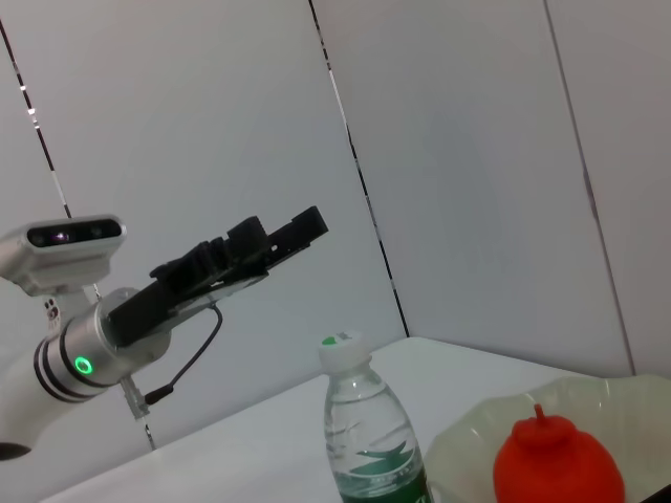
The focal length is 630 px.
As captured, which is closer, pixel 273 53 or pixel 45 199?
pixel 45 199

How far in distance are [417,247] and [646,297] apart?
1.135 ft

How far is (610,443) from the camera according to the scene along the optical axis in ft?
1.653

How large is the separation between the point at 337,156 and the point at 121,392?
0.438m

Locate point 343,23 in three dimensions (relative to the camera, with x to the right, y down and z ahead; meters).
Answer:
(0.001, -0.314, 0.873)

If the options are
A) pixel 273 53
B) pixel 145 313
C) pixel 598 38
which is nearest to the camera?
pixel 145 313

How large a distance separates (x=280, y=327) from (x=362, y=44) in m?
0.405

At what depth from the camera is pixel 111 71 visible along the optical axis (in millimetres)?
805

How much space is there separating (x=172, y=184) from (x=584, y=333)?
0.535 meters

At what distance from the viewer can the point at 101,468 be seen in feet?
2.645

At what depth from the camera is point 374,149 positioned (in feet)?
2.962

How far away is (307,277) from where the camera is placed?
92.0 centimetres

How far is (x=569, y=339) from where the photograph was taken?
0.696m

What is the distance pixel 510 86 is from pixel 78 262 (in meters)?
0.453

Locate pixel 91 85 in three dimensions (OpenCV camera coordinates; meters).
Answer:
(-0.311, -0.208, 0.796)

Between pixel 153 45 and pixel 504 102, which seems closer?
pixel 504 102

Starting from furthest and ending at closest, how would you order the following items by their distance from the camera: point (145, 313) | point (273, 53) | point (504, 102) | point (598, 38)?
point (273, 53) > point (504, 102) > point (598, 38) > point (145, 313)

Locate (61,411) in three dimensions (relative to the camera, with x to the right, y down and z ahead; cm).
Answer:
(-19.9, 11.3, 45.5)

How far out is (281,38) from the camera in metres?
0.897

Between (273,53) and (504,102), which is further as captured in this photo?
(273,53)

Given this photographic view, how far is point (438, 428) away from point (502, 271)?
8.20 inches

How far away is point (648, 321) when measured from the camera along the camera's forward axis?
0.602 metres

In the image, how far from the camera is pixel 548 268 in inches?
27.16
